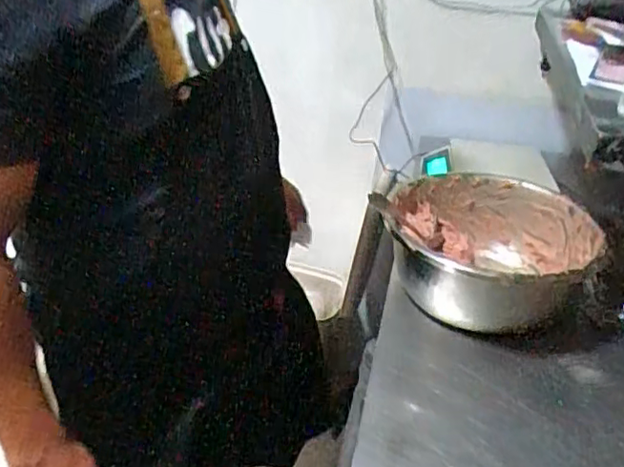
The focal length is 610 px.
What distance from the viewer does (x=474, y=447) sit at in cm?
66.3

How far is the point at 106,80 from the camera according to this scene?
2.194 ft

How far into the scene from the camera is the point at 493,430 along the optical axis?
2.247ft

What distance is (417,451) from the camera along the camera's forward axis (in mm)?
656

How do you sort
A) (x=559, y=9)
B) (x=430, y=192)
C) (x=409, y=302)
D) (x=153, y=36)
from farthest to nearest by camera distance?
(x=559, y=9) → (x=430, y=192) → (x=409, y=302) → (x=153, y=36)

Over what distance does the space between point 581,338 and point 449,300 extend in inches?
6.98

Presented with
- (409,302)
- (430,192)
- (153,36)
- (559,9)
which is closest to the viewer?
(153,36)

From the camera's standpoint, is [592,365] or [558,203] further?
[558,203]

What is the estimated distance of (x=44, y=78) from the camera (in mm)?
665

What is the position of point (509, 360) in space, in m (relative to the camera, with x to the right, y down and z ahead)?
(0.253, 0.164, 0.783)

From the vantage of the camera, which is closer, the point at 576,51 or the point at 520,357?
the point at 520,357

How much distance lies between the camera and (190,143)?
28.12 inches

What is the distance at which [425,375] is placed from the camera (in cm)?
82.5

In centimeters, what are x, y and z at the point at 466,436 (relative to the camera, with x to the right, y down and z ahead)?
(17.2, 22.6, 68.1)

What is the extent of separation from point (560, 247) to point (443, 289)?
8.96 inches

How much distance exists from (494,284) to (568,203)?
10.53 inches

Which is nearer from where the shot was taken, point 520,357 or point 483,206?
point 520,357

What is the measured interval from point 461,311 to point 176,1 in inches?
20.31

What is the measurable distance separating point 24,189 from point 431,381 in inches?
22.84

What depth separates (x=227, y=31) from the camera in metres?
0.736

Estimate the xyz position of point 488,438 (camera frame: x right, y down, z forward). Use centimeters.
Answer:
(19.6, 22.7, 67.4)

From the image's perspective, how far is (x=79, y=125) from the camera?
70.9 cm

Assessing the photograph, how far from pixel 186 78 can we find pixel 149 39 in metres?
0.066
